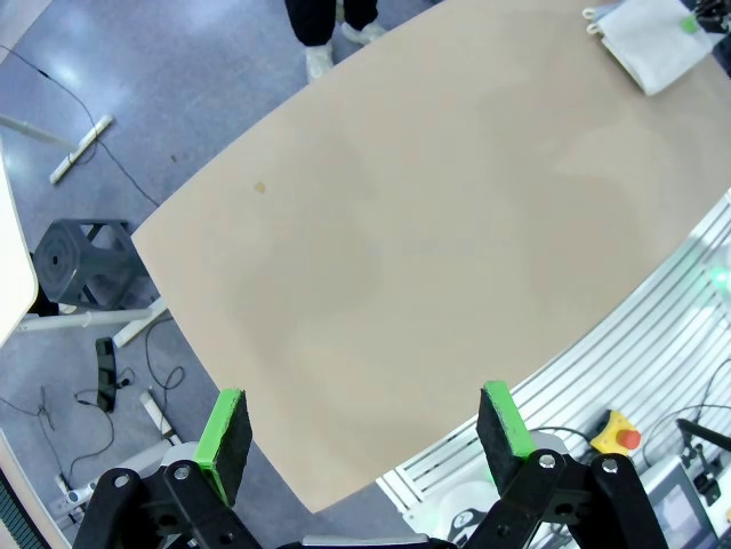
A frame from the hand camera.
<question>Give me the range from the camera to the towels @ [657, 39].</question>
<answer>Around 478 millimetres.</answer>
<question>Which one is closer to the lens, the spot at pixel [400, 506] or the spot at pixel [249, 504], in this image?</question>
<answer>The spot at pixel [400, 506].</answer>
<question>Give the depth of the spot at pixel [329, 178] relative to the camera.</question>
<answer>Around 646 millimetres.</answer>
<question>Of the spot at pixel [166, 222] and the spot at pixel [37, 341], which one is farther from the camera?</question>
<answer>The spot at pixel [37, 341].</answer>
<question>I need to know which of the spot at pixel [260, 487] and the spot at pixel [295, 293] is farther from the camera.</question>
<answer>The spot at pixel [260, 487].</answer>
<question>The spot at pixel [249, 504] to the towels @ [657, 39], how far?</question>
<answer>Around 2017 millimetres.</answer>
